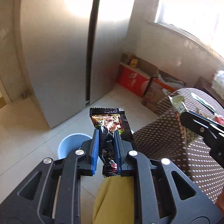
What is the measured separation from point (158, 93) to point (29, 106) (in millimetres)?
1454

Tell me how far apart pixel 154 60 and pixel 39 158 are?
163.0 centimetres

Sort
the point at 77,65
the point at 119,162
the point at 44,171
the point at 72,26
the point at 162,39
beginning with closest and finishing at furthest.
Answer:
the point at 44,171
the point at 119,162
the point at 72,26
the point at 77,65
the point at 162,39

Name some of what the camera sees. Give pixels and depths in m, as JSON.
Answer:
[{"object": "green wrapper", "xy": [178, 101], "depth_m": 0.129}, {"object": "steel fridge", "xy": [64, 57], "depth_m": 0.529}, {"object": "black snack wrapper", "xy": [108, 120], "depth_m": 0.138}, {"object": "light blue bin", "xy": [71, 143], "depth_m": 0.654}]

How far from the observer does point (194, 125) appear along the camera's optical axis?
0.320ft

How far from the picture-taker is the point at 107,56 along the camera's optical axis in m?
0.84

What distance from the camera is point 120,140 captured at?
9.7cm

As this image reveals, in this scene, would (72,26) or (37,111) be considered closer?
(72,26)

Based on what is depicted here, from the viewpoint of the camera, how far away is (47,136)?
797mm

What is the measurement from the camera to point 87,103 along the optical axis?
3.623ft

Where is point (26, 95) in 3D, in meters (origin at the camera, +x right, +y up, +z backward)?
(-1.071, 0.198, -0.998)

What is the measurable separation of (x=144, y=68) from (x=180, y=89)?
44.03 inches

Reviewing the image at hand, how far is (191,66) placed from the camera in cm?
89.6

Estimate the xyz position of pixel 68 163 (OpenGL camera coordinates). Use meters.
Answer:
(-0.030, -0.037, -0.064)

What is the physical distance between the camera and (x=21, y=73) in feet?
2.82

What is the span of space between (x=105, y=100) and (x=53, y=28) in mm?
946

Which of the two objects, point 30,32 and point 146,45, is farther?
point 146,45

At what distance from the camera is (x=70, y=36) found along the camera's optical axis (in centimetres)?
45.6
